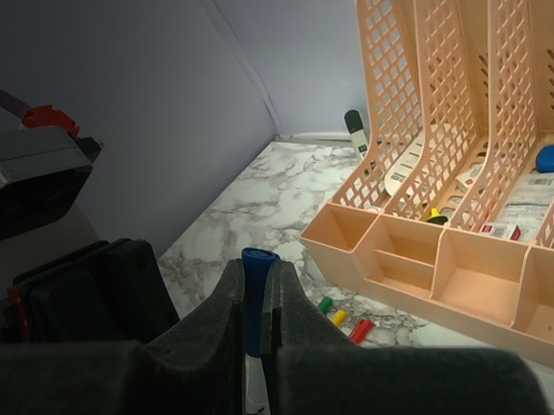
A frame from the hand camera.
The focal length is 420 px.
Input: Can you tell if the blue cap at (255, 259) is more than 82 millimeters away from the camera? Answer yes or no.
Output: Yes
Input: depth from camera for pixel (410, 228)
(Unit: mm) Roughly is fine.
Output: 462 millimeters
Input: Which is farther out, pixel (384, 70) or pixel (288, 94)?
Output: Pixel (288, 94)
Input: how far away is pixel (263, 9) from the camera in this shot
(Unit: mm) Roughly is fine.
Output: 743 millimeters
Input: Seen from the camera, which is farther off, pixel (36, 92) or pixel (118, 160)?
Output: Pixel (118, 160)
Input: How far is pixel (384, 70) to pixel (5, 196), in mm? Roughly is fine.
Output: 515 millimeters
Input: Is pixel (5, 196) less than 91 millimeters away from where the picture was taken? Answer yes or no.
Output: No
